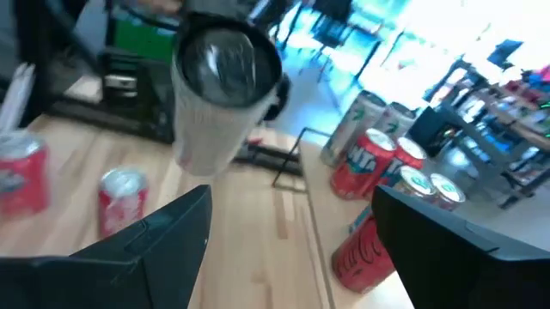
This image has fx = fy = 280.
Operator: Based on the image, should the gripper go right or left to steer clear of the silver-topped can at pixel (363, 114)?
Robot: left
Operator: If I jog the gripper right, will it be heading toward the red cola can at pixel (357, 172)?
Robot: yes
Operator: In image coordinates, must the red cola can at pixel (357, 172) move up or down to reach the silver-topped can at pixel (363, 114)?
Robot: up
